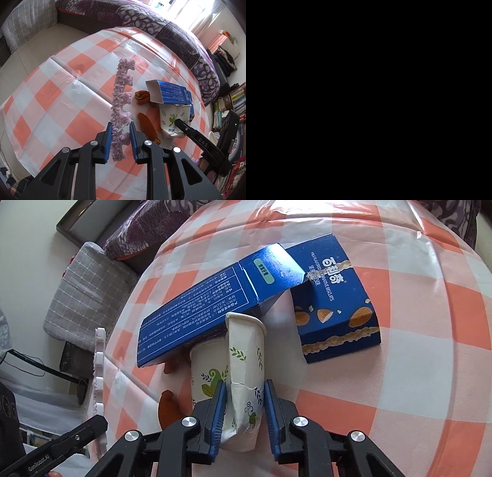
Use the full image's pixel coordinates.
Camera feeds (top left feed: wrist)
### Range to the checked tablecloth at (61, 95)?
16.6 cm.

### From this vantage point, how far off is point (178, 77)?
29.1 cm.

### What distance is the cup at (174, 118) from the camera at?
19.3 cm.

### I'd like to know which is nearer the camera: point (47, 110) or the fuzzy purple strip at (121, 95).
The fuzzy purple strip at (121, 95).

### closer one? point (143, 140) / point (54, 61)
Point (143, 140).

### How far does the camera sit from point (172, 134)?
17.9 cm.

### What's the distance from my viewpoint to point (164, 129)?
18.8 cm.

